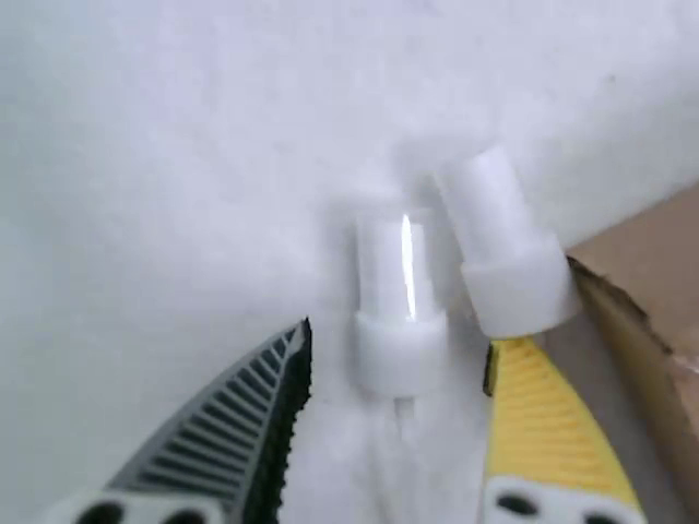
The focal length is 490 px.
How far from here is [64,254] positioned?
0.143m

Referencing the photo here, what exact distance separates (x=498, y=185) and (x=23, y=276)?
13.7cm

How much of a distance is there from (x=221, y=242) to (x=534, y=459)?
0.094 m

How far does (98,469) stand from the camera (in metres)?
0.155

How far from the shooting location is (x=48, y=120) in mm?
136

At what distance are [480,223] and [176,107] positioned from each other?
0.085 meters

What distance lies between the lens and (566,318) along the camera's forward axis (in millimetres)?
119

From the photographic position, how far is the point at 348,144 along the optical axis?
13.0cm

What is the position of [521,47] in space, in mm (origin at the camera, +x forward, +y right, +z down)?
(122, 42, -53)

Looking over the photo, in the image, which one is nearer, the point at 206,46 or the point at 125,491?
the point at 125,491

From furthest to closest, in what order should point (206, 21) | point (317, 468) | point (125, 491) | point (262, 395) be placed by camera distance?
1. point (317, 468)
2. point (206, 21)
3. point (262, 395)
4. point (125, 491)

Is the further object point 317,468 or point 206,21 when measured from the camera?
point 317,468

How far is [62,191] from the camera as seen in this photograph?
139 mm

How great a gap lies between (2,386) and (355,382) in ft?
0.360

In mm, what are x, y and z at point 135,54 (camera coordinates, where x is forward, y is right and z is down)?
(130, -56, -55)

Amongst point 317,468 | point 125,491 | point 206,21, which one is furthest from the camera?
point 317,468

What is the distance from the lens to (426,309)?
13.2 centimetres

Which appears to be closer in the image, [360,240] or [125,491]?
[125,491]

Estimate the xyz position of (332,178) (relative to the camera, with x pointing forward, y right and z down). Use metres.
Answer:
(0.132, -0.005, -0.023)

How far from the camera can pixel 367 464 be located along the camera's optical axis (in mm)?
146

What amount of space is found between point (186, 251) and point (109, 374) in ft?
0.151

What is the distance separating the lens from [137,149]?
0.135 metres
